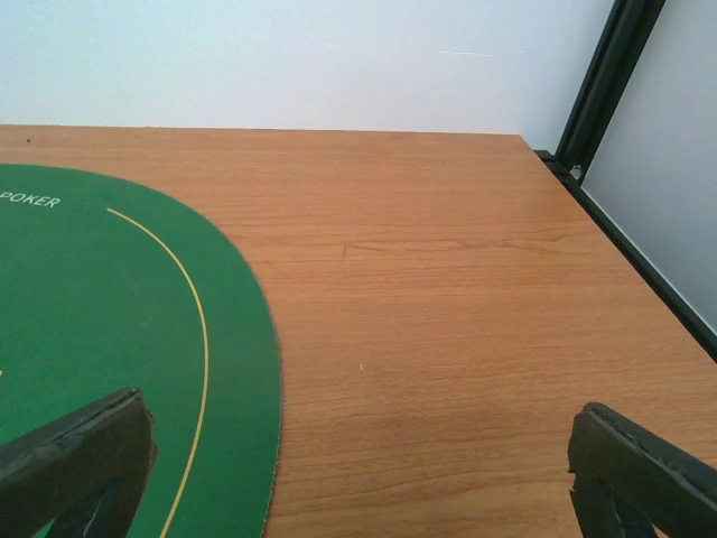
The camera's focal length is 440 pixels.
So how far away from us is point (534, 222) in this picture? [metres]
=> About 0.35 m from the camera.
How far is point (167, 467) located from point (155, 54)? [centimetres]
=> It comes to 36 cm.
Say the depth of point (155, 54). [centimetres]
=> About 39 cm.
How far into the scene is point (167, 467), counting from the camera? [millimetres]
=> Roughly 183 mm.
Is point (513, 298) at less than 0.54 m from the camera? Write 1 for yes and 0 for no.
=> 1
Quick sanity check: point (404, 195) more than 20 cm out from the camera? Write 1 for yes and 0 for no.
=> 1
